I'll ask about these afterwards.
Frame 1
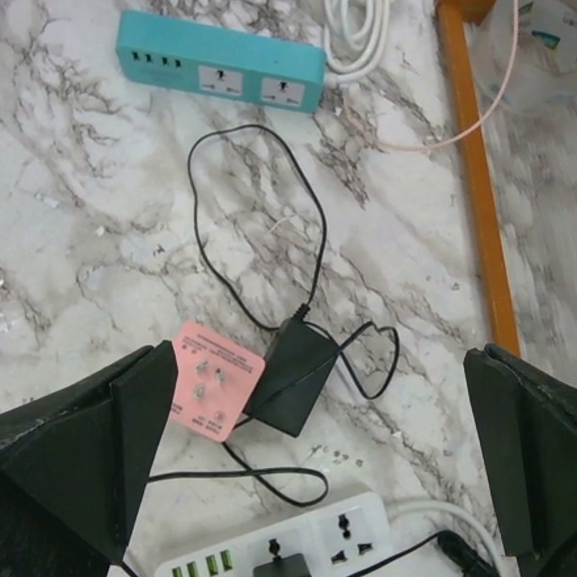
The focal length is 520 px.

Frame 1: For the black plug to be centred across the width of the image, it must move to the left.
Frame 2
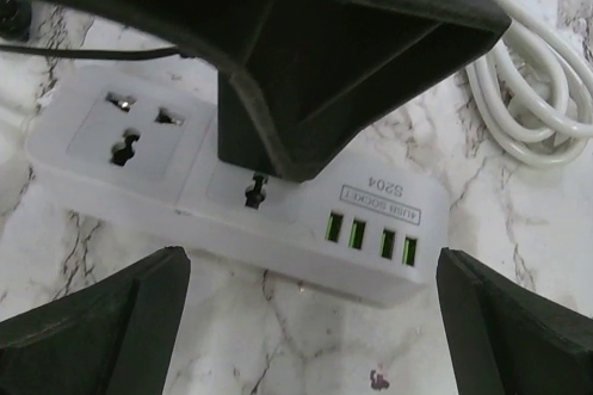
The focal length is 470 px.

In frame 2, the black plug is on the left.
